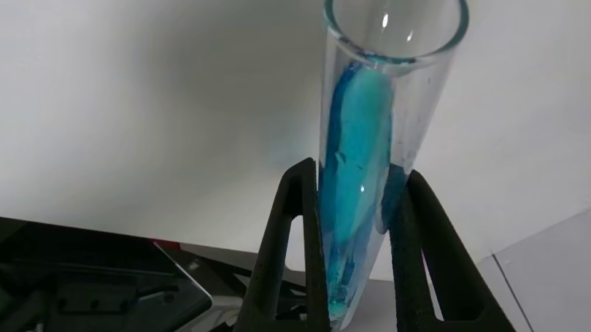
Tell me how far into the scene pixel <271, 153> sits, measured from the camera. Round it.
I'd say 30 cm.
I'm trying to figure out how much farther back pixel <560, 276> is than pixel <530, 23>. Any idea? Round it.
43 cm, approximately.
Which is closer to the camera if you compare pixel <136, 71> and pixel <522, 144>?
That would be pixel <136, 71>.
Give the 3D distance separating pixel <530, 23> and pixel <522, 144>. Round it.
roughly 17 cm
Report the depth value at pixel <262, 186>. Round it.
It's roughly 33 cm from the lens.
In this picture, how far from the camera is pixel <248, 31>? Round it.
21 cm from the camera.
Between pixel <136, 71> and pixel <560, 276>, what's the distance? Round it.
~71 cm
